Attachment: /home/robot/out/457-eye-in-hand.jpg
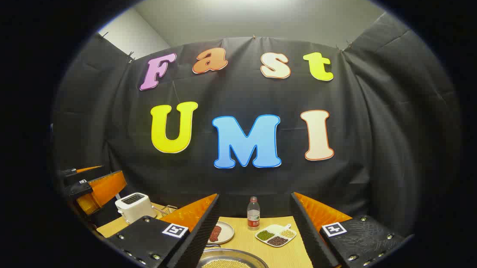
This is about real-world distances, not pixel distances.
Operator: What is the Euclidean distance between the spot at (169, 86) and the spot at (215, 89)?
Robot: 31.6cm
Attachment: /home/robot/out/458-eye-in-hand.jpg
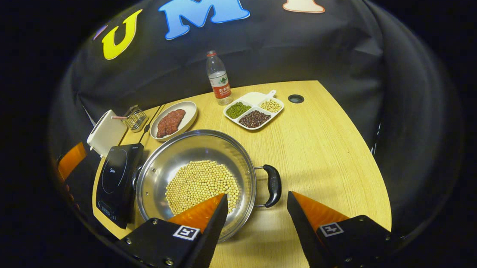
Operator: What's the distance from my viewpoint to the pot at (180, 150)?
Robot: 32.7cm
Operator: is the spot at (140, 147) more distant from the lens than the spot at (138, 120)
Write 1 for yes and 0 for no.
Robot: 0
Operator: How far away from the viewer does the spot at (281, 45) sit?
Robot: 40.0cm
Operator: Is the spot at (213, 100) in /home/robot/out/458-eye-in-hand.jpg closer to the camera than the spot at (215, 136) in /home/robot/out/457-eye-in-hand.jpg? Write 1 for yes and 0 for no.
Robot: 1
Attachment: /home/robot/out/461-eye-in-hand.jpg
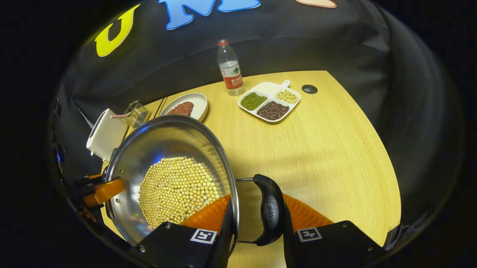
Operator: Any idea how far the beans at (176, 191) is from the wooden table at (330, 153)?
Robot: 32.4cm
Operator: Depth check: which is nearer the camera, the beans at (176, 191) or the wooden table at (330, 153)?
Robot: the beans
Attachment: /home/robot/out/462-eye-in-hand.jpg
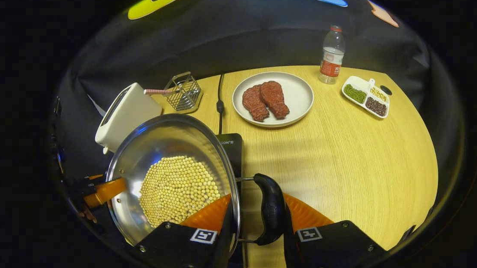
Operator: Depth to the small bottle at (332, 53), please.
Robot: 24.1cm
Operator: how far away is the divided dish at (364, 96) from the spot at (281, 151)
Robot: 31.9cm
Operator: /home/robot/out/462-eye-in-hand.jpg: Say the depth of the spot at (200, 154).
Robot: 21.2cm
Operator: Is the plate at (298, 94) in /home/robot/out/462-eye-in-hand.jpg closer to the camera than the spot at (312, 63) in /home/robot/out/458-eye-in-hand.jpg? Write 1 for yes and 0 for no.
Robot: 1
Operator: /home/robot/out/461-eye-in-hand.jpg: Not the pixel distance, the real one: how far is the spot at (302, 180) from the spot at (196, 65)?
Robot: 57.5cm
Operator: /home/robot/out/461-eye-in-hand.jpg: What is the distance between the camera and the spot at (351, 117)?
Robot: 29.4cm
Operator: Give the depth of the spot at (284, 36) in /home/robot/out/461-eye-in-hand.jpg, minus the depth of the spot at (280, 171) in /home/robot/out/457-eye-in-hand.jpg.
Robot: -30.3cm
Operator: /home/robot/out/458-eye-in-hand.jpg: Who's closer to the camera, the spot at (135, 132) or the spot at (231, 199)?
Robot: the spot at (231, 199)
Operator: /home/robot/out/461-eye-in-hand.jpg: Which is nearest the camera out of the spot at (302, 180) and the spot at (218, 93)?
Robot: the spot at (302, 180)
